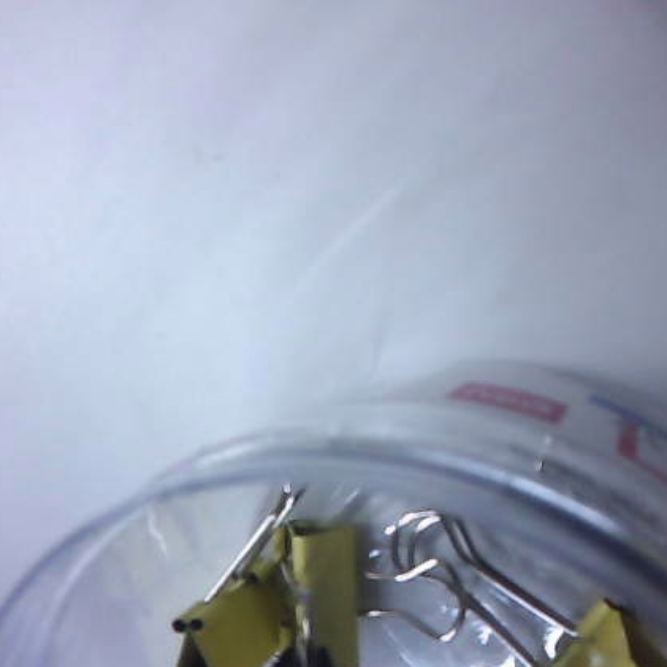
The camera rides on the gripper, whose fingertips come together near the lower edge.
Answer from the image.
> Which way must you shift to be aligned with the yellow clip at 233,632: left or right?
left
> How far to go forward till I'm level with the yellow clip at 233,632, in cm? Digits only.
2.0
